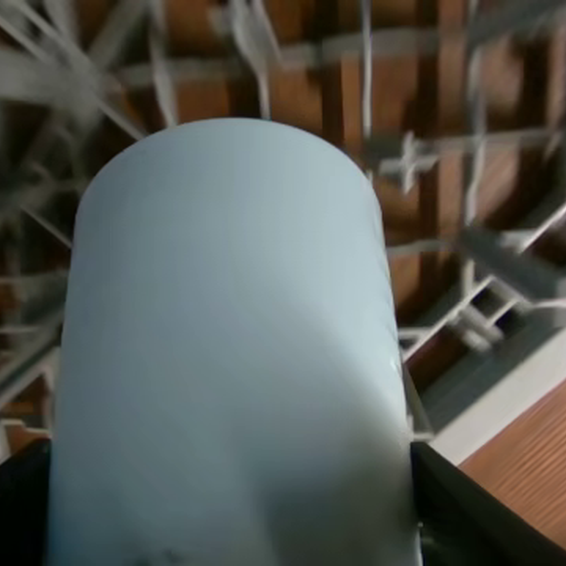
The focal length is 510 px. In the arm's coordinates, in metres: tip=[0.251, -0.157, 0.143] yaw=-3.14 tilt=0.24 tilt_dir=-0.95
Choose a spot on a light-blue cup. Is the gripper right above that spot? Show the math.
Light-blue cup: at (230, 315)
Going straight down, the gripper lands at: (216, 468)
Offset right in the picture ~ 0.003 m
Offset up in the picture ~ 0.032 m
Picture right, in the arm's axes = (cos(yaw), sin(yaw)) = (cos(-3.14), sin(-3.14)) = (-1.000, -0.002)
Picture up, in the arm's axes = (-sin(yaw), cos(yaw)) = (0.002, -1.000)
Move = offset right * picture right + offset up * picture up = 0.003 * (-1.000, -0.002) + 0.032 * (0.002, -1.000) = (-0.003, -0.032) m
Goal = tip + move = (0.251, -0.157) + (-0.003, -0.032) = (0.248, -0.189) m
Distance to move = sqrt((-0.003)**2 + (-0.032)**2) = 0.032 m
Lined up (within 0.02 m)? 0.032 >= 0.02, so no
